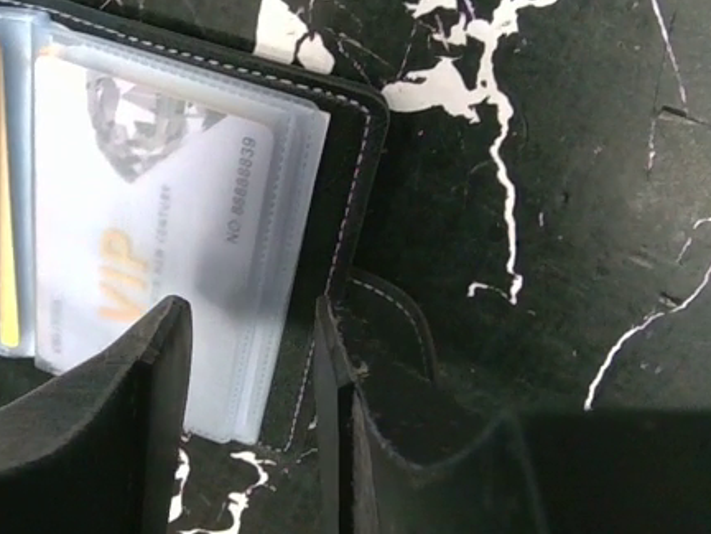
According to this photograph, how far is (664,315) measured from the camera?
0.480 feet

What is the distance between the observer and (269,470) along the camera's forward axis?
19.9 cm

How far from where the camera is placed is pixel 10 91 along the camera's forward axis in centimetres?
14.4

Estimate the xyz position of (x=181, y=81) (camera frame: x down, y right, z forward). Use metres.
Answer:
(-0.036, -0.034, 0.136)

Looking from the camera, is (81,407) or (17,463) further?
(81,407)

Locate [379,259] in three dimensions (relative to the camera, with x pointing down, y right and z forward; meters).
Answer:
(-0.002, 0.005, 0.156)

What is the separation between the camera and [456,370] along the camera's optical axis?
16.6 cm

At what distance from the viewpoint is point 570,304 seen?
0.492ft

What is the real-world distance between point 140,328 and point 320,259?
44 mm

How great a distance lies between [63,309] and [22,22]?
71mm

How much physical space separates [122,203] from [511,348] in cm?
9.0

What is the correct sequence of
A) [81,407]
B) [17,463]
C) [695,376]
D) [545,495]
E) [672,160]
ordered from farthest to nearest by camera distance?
[695,376], [672,160], [81,407], [17,463], [545,495]

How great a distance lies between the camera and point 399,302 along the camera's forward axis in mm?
160

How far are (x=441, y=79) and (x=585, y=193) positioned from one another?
3.4cm

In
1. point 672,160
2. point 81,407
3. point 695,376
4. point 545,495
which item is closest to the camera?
point 545,495

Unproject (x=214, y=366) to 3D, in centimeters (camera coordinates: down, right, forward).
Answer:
(2.4, -3.4, 17.1)

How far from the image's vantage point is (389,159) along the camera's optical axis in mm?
144

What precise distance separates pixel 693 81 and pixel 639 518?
4.29 inches

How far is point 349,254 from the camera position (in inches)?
5.97

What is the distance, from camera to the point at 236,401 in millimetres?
176

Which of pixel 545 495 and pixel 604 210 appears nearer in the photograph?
pixel 545 495

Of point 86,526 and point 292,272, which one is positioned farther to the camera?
point 292,272

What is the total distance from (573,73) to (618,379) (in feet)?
0.218
